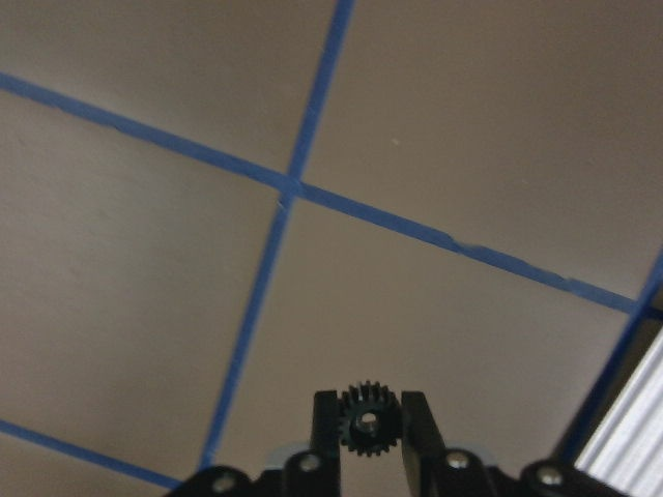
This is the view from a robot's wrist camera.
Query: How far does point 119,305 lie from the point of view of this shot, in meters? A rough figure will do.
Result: Maybe 0.33 m.
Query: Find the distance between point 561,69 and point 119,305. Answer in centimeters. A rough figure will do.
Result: I get 32 cm.
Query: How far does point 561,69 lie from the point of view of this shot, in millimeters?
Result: Point 561,69 sits about 283 mm away.
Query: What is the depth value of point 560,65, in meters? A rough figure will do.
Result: I'd estimate 0.28 m.
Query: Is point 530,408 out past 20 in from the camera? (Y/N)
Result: N
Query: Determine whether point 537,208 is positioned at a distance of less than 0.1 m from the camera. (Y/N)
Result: N
